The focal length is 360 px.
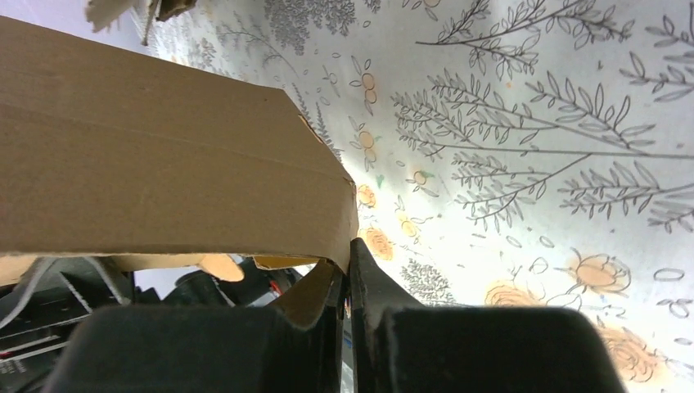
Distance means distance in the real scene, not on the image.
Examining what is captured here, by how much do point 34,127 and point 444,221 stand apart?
0.562 ft

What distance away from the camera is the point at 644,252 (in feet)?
0.394

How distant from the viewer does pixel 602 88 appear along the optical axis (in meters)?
0.108

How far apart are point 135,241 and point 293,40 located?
177 mm

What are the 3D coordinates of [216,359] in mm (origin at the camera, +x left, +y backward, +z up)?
(12, -31, -14)

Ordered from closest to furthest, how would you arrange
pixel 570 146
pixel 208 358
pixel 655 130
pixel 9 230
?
pixel 208 358
pixel 9 230
pixel 655 130
pixel 570 146

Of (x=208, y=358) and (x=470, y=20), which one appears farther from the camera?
(x=470, y=20)

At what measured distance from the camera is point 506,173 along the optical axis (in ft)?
0.487

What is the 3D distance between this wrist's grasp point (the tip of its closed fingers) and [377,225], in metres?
0.101

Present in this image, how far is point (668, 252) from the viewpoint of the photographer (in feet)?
0.375

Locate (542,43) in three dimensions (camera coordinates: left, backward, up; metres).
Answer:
(-0.063, -0.115, 0.052)

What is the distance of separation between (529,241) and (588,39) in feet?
0.273

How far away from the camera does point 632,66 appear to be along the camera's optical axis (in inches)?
3.94

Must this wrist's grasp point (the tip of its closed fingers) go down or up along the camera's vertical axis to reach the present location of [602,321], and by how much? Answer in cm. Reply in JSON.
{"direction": "down", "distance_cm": 3.1}

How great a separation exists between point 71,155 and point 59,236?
2.6 centimetres

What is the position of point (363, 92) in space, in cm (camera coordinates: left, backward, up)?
(-0.7, -19.6, 6.0)

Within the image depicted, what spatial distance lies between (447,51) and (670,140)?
0.266 ft

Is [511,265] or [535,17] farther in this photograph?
[511,265]

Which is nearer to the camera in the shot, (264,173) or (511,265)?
(264,173)

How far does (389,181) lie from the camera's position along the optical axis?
214mm

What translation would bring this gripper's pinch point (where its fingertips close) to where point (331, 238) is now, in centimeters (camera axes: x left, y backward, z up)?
(0.6, 2.7, 0.5)

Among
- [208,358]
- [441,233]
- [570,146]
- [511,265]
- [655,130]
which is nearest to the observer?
[208,358]

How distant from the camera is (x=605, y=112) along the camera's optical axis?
0.362 feet

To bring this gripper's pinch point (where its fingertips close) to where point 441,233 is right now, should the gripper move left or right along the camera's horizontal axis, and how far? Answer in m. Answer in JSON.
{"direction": "right", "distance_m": 0.052}

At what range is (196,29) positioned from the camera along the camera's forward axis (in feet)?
1.151

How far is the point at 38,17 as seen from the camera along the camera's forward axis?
1.795 feet

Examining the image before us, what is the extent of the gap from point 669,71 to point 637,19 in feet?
0.055
